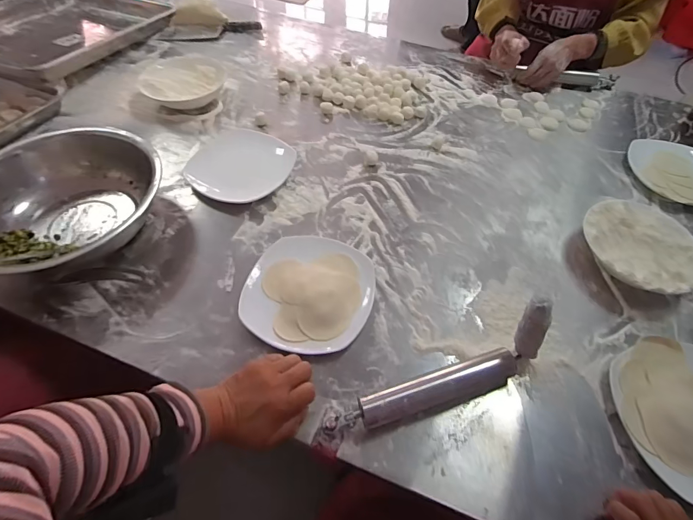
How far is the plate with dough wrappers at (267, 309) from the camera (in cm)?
58.2
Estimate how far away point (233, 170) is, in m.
0.745
